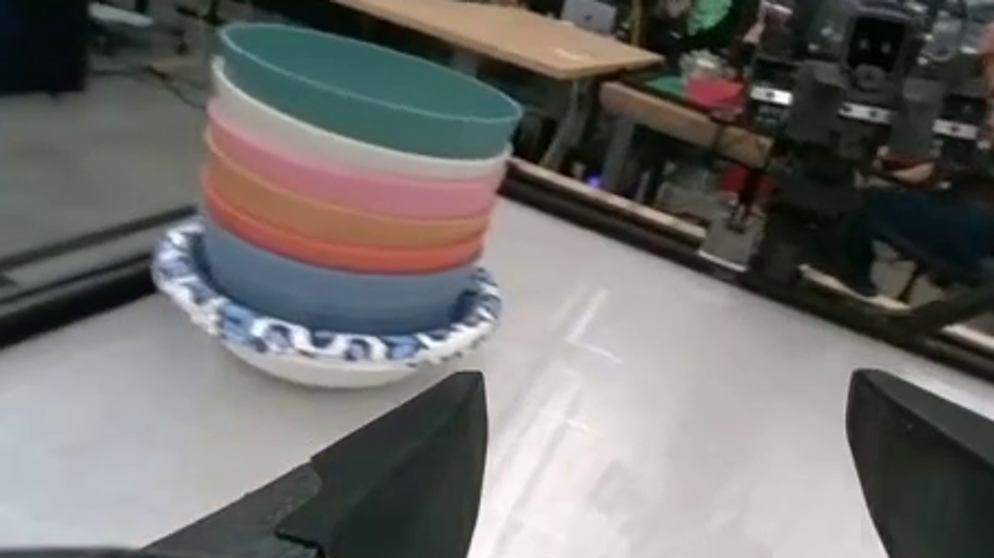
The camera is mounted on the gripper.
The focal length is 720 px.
Is the teal bowl at pixel column 401, row 109 on the left or right of the gripper as seen in the photo? Answer: Measured against the claw, the teal bowl at pixel column 401, row 109 lies left.
Where is the blue round bowl at pixel column 333, row 300 left-right relative to the gripper fingers, and how far? Answer: Relative to the jaws, the side-to-side position of the blue round bowl at pixel column 333, row 300 is 5.7 inches left.
Figure out the distance from the fingertips to the orange bowl at pixel column 337, row 255. Answer: The distance separating the orange bowl at pixel column 337, row 255 from the fingertips is 11.0 inches.
Tell me how much farther the gripper must advance to line up with the blue round bowl at pixel column 333, row 300. Answer: Only counting the approach direction, the blue round bowl at pixel column 333, row 300 is forward of the fingertip plane by 9.3 inches.
I'd like to know the vertical offset, gripper frame, from my fingers' line to the teal bowl at pixel column 401, row 109. Answer: To bring the jaws onto the teal bowl at pixel column 401, row 109 vertically in the wrist view, the gripper should travel 0.7 inches up.
